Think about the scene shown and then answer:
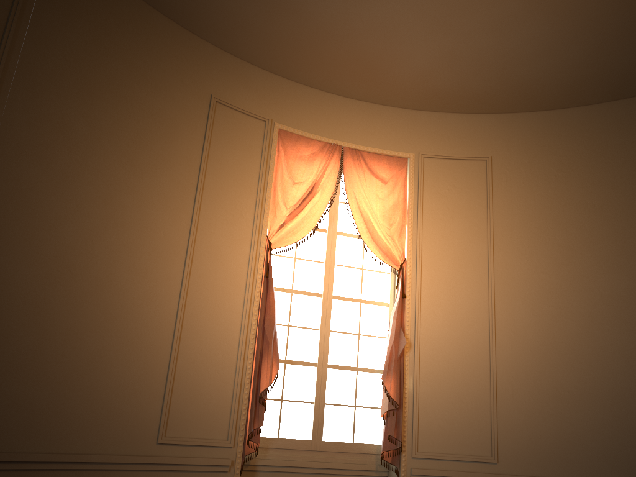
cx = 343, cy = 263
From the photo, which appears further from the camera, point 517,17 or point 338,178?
point 338,178

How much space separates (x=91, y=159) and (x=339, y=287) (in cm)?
231

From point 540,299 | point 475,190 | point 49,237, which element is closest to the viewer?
point 49,237

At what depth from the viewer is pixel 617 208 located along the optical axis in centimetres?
488

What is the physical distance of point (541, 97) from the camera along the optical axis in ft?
17.1

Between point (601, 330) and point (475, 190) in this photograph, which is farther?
point (475, 190)

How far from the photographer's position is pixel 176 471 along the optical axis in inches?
152

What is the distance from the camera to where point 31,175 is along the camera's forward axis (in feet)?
11.3

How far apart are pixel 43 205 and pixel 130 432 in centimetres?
159

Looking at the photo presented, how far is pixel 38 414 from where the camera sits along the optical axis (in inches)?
130

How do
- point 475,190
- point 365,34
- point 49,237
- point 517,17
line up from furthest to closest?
point 475,190 → point 365,34 → point 517,17 → point 49,237

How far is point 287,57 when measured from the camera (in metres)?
4.88

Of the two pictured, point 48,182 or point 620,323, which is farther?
point 620,323

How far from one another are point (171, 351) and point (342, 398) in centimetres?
155

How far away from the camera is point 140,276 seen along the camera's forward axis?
13.0 feet

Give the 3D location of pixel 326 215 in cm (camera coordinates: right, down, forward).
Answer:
(-16, -45, 520)

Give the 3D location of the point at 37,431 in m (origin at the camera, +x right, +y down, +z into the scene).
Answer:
(-1.83, 1.00, 3.29)

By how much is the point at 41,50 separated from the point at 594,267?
4.55 metres

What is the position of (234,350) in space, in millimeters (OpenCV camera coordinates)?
(-852, 677, 4306)

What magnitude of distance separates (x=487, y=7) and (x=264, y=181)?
7.38 ft

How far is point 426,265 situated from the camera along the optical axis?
5037 millimetres

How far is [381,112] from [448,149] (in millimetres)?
758

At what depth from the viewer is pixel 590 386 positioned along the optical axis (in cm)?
453
